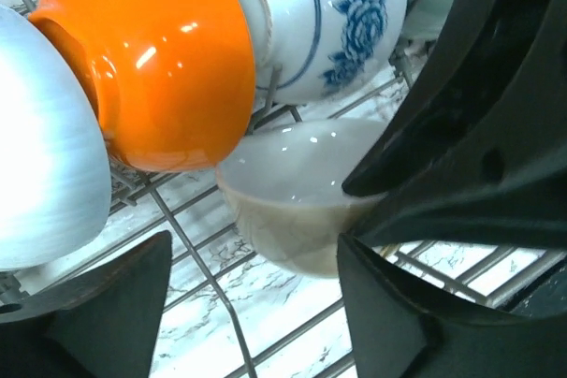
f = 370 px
Tell me the sideways offset of the orange glossy bowl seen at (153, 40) relative to the end effector. I need it in cm. Round it.
Answer: 4 cm left
How far is the orange glossy bowl in front of your fingers, counting only the gripper's forward direction (cm)? Round it.
Answer: 6 cm
